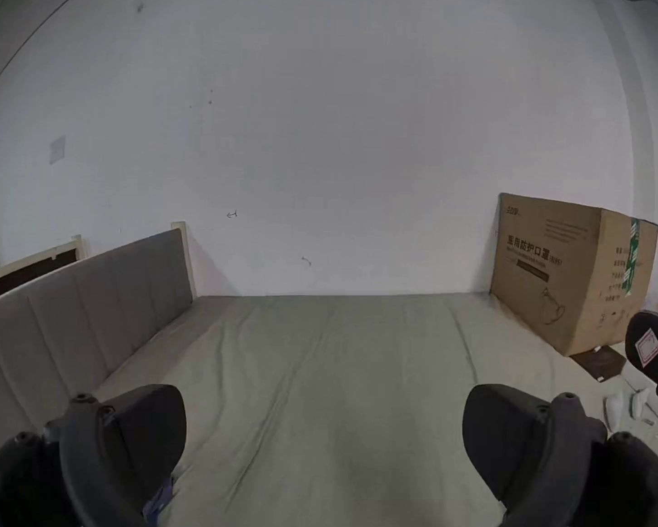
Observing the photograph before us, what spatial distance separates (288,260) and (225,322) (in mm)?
392

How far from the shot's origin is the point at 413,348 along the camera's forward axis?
74.7 cm

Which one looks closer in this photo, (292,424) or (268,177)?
(292,424)

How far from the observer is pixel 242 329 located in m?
0.88

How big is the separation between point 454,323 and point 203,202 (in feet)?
3.85

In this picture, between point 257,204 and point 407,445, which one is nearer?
point 407,445

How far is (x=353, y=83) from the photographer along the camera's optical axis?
3.035ft

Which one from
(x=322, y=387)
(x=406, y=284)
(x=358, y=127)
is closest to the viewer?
(x=322, y=387)

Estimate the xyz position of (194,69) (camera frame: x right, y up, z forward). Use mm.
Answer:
(-629, 922, 889)

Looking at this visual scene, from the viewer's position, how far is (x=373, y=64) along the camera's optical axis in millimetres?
893

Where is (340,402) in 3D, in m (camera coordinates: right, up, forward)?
(0.028, -0.323, 0.548)

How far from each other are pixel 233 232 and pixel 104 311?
0.66 m

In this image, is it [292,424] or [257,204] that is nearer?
[292,424]

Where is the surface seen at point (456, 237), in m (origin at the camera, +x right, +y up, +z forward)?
(0.587, 0.122, 1.098)

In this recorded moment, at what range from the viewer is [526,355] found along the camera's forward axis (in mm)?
634

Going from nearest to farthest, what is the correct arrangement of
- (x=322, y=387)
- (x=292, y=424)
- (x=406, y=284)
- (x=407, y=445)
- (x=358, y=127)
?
(x=407, y=445), (x=292, y=424), (x=322, y=387), (x=358, y=127), (x=406, y=284)

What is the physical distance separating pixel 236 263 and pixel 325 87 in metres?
0.88

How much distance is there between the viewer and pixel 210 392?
0.56m

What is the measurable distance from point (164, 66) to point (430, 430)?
1742mm

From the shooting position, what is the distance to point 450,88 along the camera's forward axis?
0.90 meters

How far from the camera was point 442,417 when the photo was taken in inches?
18.62

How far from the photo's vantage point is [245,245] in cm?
112.9

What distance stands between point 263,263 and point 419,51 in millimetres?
1216
